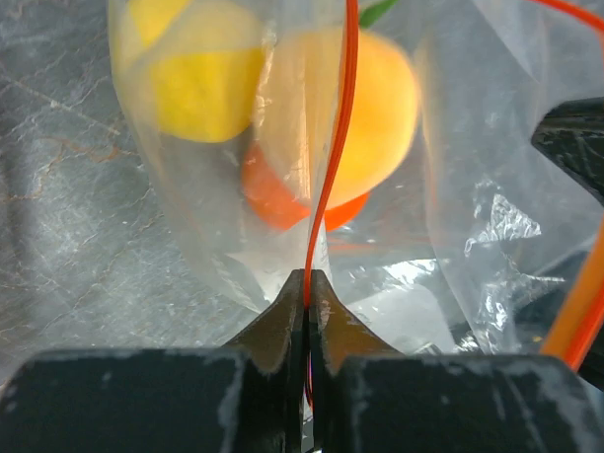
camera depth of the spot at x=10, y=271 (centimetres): 24
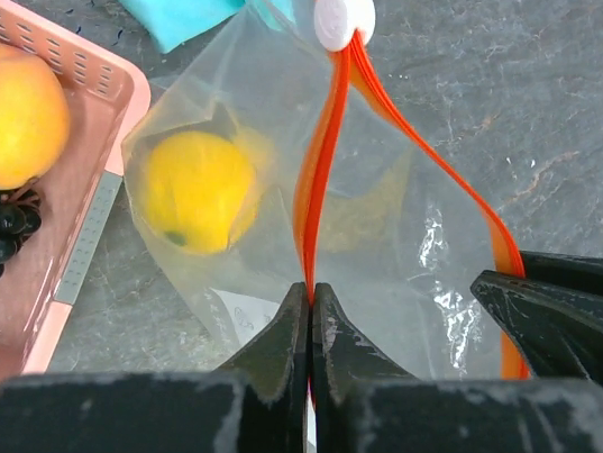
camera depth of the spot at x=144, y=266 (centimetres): 35
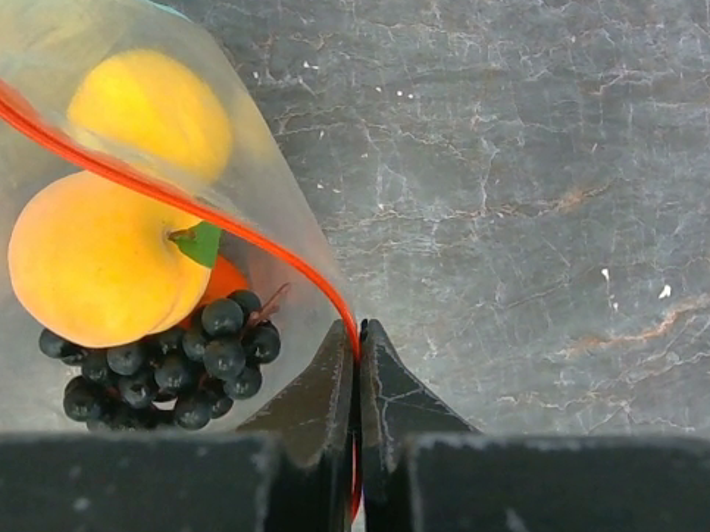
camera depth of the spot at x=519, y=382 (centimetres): 39
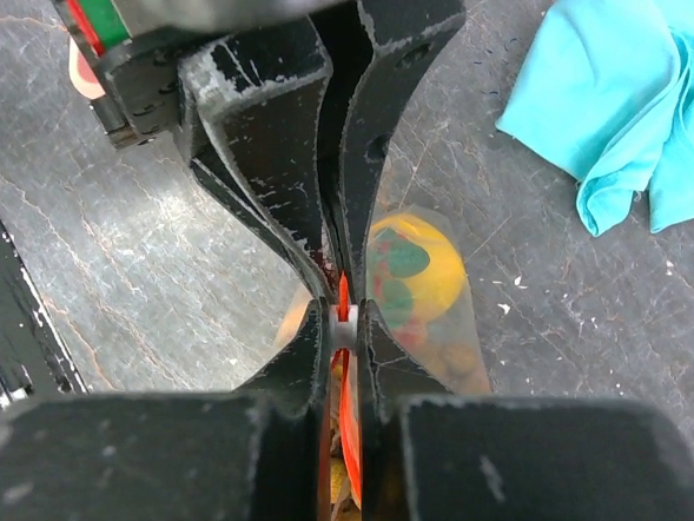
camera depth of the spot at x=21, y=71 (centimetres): 38
